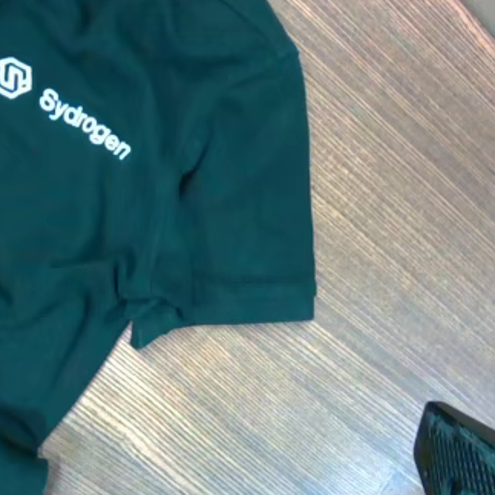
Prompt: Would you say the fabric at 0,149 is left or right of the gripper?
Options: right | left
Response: left

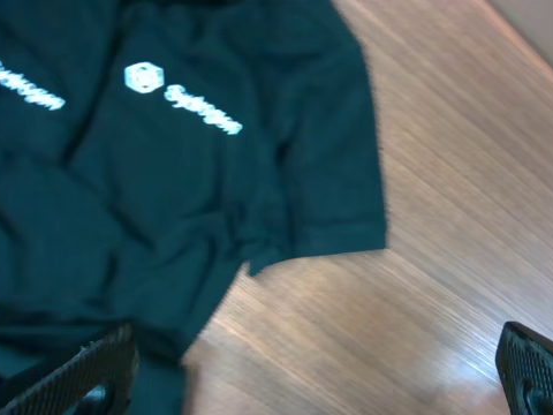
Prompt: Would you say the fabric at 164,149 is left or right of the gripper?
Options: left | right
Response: left

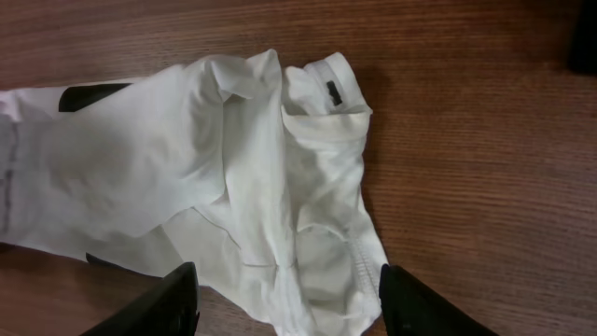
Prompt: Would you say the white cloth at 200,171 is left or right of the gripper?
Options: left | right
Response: left

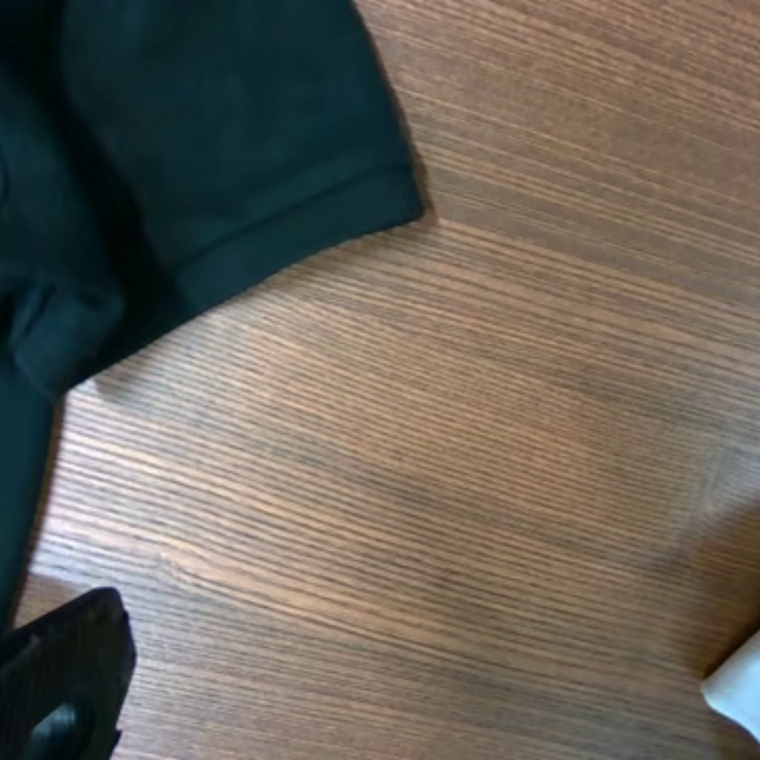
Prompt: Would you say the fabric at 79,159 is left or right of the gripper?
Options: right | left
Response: left

